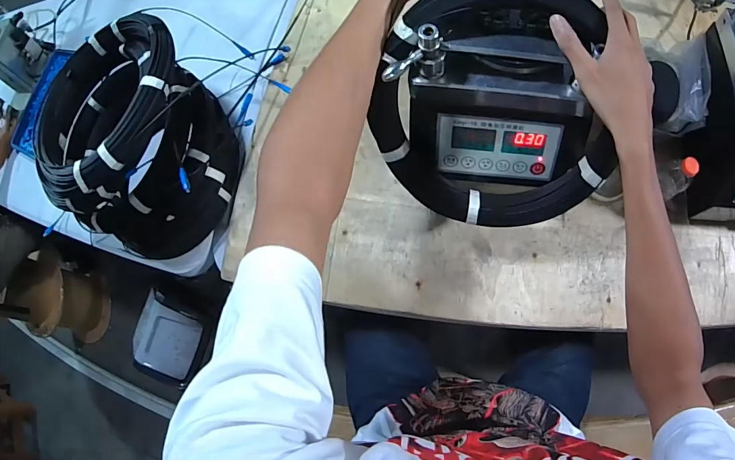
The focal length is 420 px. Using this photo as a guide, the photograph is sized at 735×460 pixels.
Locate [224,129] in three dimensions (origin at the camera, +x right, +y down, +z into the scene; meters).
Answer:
(-0.244, -0.158, 0.652)

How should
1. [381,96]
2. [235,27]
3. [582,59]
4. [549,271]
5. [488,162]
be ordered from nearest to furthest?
[582,59], [381,96], [488,162], [549,271], [235,27]

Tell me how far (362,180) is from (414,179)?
167 millimetres

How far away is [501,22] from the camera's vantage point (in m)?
0.375

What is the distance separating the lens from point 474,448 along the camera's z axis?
1.177 feet

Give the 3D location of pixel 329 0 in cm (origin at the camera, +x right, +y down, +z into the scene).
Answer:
(-9.3, -45.8, 75.1)

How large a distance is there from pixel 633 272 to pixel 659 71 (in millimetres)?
428

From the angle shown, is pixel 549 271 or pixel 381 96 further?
pixel 549 271

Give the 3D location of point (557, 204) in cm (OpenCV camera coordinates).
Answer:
(22.5, -2.6, 45.7)

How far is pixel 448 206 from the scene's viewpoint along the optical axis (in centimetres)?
50.2

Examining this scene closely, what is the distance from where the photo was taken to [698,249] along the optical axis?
530 mm

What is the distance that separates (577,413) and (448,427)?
0.295 metres

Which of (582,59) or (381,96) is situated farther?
(381,96)

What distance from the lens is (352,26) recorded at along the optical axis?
370 millimetres

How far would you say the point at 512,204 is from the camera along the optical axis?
0.481 meters

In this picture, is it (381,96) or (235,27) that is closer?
(381,96)

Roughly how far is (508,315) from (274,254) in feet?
1.394

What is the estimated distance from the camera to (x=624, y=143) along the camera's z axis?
311 millimetres

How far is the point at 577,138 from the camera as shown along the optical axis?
464 mm

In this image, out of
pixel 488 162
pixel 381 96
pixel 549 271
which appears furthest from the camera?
pixel 549 271

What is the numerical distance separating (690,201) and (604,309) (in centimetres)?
23.2

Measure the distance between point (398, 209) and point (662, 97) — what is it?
0.474 metres

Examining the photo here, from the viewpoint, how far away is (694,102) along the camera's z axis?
1.425ft
